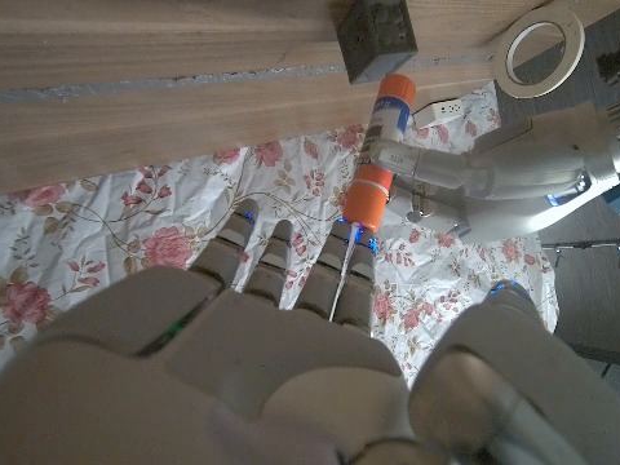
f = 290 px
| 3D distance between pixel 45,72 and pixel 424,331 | 78.4 cm. |
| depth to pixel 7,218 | 45.5 cm. |
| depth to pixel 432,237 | 75.7 cm. |
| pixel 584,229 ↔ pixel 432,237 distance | 139.4 cm. |
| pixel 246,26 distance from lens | 26.7 cm. |
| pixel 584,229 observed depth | 148.6 cm. |
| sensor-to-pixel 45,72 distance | 24.9 cm. |
